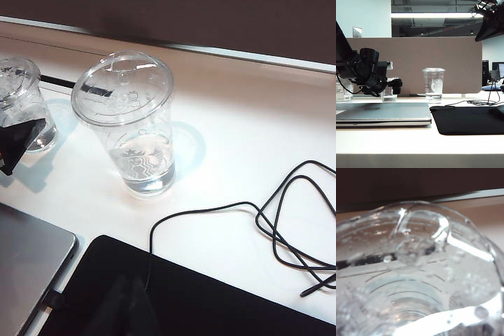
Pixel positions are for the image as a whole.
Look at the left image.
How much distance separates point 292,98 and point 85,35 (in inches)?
16.38

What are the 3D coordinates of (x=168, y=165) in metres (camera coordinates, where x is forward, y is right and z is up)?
(0.362, 0.001, 0.003)

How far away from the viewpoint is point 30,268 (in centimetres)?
33.5

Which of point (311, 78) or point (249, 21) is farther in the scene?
point (311, 78)

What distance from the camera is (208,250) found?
0.34 meters

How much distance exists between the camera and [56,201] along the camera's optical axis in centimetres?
40.5

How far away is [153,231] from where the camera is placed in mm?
362

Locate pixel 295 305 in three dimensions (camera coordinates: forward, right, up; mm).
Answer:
(298, 117, -127)

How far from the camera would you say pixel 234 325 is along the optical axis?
292 mm

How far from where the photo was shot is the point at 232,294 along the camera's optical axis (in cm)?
30.7

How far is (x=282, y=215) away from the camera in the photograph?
0.35 meters

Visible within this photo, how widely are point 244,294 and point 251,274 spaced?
0.073 ft

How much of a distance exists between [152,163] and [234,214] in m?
0.11

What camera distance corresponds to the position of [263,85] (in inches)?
18.71

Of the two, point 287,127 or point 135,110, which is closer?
point 135,110

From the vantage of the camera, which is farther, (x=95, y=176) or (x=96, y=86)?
(x=95, y=176)
